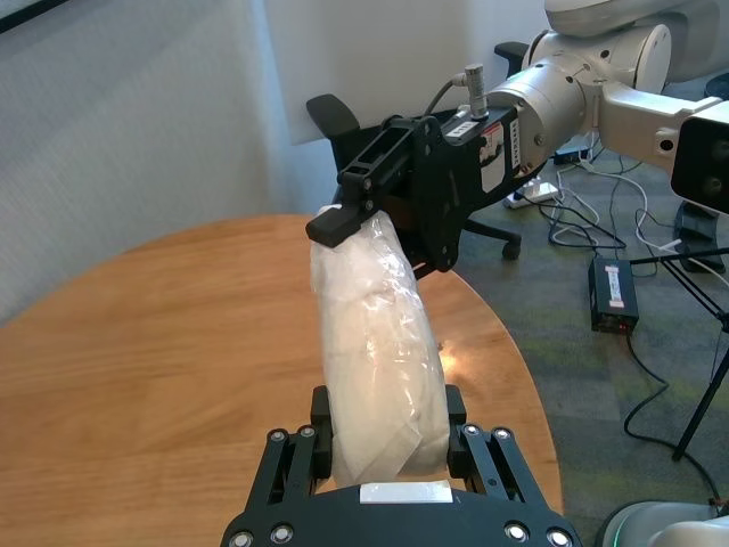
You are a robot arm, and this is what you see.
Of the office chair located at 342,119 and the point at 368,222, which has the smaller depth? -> Going with the point at 368,222.
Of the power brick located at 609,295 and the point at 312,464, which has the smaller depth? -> Going with the point at 312,464.
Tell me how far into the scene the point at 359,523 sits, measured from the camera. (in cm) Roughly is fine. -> 10cm, roughly.
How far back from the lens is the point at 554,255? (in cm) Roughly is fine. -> Its depth is about 151cm.
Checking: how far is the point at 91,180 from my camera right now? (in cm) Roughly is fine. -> About 64cm from the camera.
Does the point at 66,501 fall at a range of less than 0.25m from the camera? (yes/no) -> no
